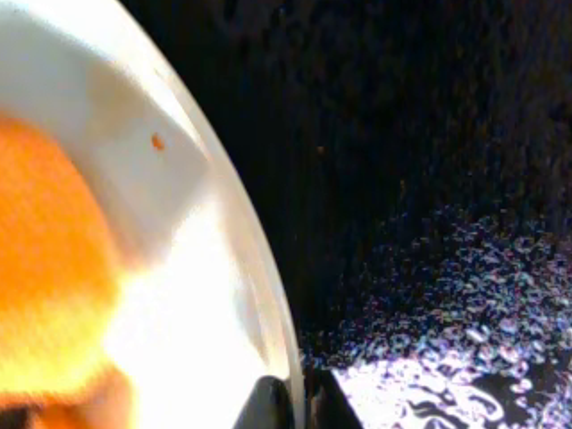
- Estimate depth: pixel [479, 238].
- From where the picture was taken, pixel [479, 238] is about 9.7 cm away.
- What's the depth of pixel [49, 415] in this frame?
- Seen from the camera, pixel [49, 415] lies at a depth of 10.8 cm.
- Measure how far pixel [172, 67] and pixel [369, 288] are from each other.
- The segment joining pixel [172, 67] and pixel [369, 288] has a length of 5.1 cm.
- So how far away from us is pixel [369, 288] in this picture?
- Relative to the camera, pixel [369, 288] sits at a depth of 10.3 cm.
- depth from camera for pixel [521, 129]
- The camera is separated from pixel [521, 129] by 9.1 cm.
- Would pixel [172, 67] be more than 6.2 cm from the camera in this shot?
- yes
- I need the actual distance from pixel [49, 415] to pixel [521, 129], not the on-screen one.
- Measured point to point, pixel [49, 415] and pixel [521, 129] are 9.7 cm apart.
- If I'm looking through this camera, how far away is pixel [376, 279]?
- From the lens, pixel [376, 279] is about 10.2 cm away.
